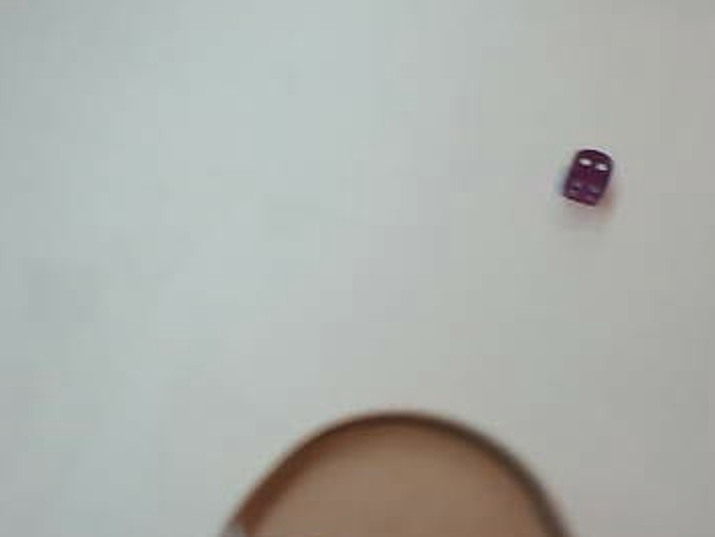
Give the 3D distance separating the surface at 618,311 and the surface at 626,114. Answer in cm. 7.3 cm
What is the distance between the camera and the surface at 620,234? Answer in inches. 10.7 in
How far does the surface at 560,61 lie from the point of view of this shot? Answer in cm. 30.5 cm
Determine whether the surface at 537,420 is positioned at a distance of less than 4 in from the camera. No
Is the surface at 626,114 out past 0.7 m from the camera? No
